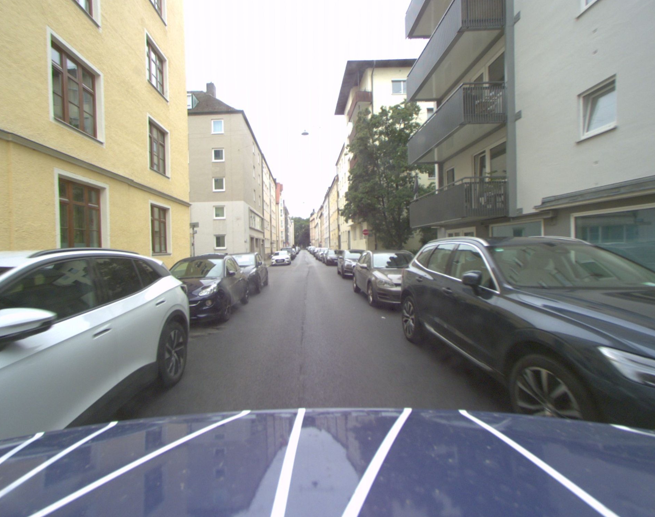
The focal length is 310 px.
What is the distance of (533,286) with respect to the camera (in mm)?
4190

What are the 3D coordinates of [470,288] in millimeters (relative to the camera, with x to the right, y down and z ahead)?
(1775, 374, 4139)

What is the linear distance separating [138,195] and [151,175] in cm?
134

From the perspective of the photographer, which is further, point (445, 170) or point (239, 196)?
point (239, 196)

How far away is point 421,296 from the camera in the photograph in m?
4.48

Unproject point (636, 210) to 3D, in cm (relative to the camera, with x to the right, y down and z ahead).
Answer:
(567, -89, 629)

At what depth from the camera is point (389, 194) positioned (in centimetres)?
2559

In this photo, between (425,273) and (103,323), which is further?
(425,273)

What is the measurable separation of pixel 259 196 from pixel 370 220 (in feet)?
61.2

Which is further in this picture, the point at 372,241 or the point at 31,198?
the point at 372,241

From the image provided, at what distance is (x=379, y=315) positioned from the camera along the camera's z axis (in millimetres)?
7945

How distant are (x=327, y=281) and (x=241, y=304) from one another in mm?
7275

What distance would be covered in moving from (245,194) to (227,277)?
950 inches

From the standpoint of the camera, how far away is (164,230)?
12.9m

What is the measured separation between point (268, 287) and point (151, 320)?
10405mm

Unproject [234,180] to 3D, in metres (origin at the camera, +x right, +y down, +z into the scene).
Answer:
(-8.92, -7.38, 28.89)

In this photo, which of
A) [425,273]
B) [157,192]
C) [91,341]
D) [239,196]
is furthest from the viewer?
[239,196]

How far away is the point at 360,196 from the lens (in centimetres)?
2545

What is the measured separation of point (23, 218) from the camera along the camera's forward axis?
5.96 m

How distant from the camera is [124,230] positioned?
9.48 m

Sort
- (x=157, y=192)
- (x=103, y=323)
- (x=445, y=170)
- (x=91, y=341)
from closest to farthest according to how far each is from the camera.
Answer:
(x=91, y=341) → (x=103, y=323) → (x=157, y=192) → (x=445, y=170)

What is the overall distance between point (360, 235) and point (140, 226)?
26147 millimetres

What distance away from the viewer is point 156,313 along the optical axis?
3.26m
